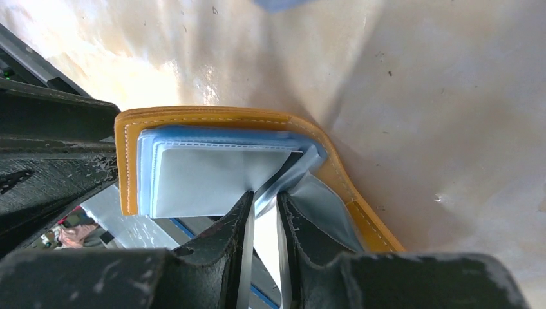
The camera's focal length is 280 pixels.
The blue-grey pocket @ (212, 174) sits 0.04 m from the gripper's fingertips.
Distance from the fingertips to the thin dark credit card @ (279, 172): 0.02 m.
